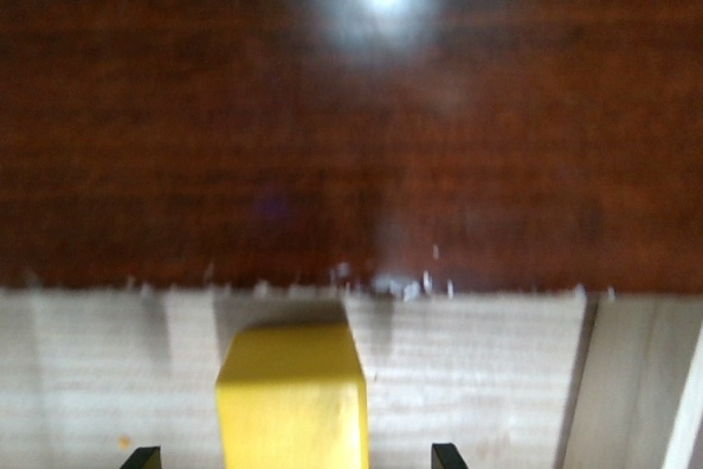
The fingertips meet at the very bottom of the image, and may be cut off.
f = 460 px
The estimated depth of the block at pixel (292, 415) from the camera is 15 cm.
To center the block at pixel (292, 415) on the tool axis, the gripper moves 0 cm left and 2 cm up.
